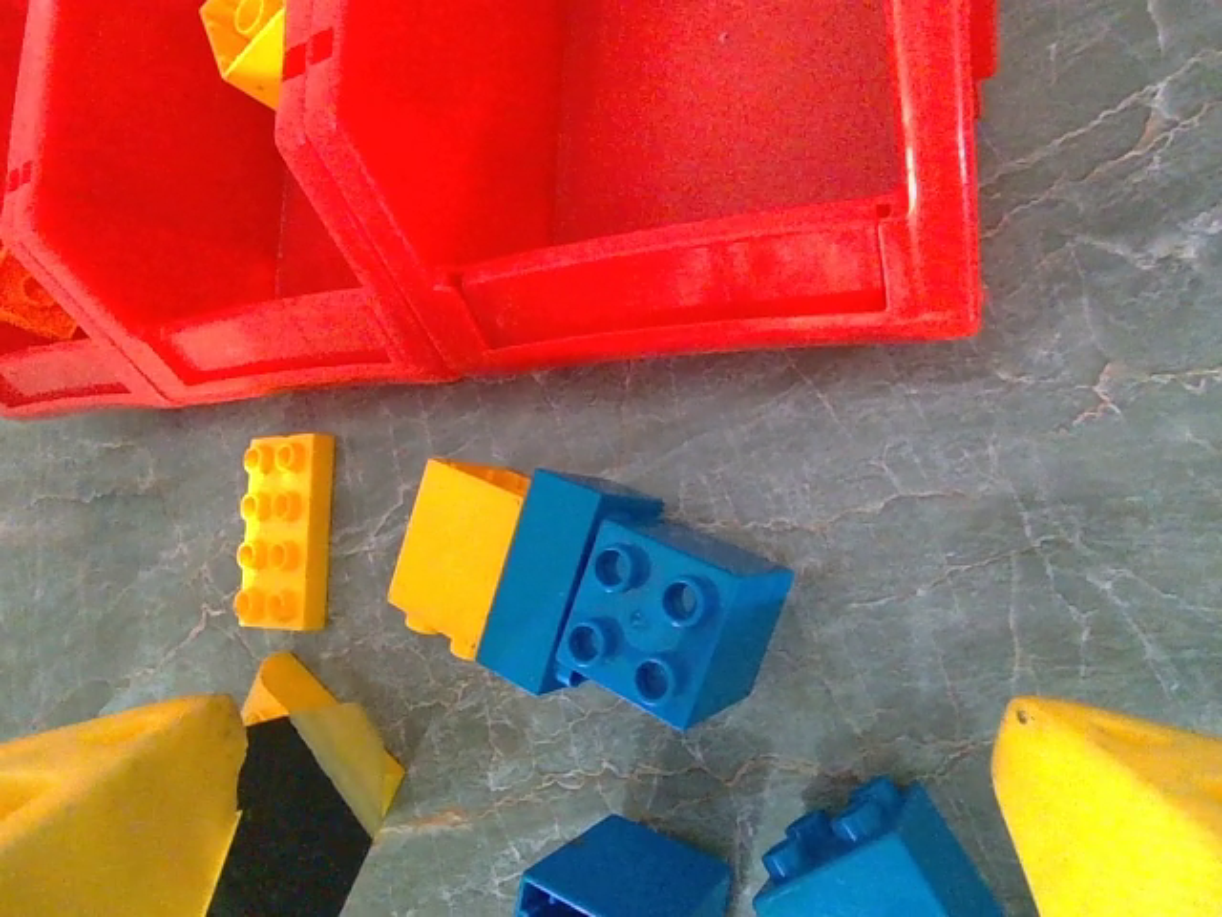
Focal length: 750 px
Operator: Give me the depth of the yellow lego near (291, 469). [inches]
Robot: I'd estimate 9 inches.
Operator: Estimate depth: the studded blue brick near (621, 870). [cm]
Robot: 16 centimetres, roughly.
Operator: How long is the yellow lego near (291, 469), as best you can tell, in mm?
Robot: It measures roughly 61 millimetres.
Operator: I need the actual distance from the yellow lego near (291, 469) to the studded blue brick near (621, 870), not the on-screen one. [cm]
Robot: Somewhere around 16 centimetres.
